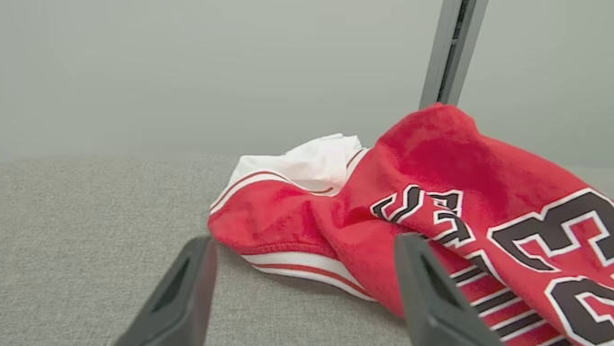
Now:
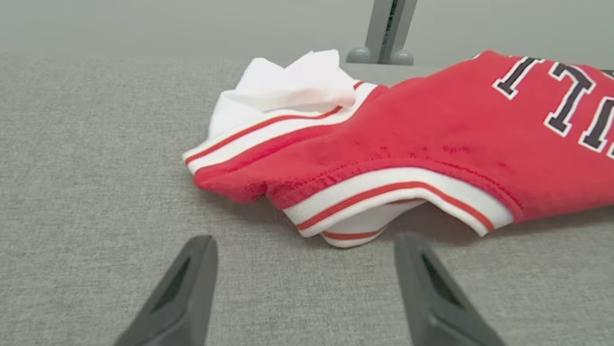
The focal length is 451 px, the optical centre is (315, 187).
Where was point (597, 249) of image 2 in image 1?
out of view
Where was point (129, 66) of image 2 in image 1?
[226, 167]
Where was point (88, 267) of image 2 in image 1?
[218, 334]
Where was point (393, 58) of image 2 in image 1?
hidden
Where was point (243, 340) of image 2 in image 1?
out of view
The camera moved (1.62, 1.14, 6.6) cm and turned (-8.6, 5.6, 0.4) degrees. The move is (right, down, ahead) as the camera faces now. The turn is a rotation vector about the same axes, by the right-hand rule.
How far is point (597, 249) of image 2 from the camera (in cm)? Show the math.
Same point in image 1: out of view, so can't triangulate
Depth by eye ≈ 22.4 cm
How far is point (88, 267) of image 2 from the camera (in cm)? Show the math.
Same point in image 1: (218, 334)
Lens distortion: small
With the camera's turn undone = (218, 334) rotated by (8.6, -5.6, -0.4) degrees = (176, 266)
Parallax in x = 176 − 88 = 88 px
Pixels from centre = 176 − 315 = -139 px
Depth = (focal length × move right − pixels from centre × move ahead) / parallax = (451 × 1.62 − (-139) × 6.6) / 88 = (730.62 − (-917.4)) / 88 = 1648.02 / 88 = 18.7 cm
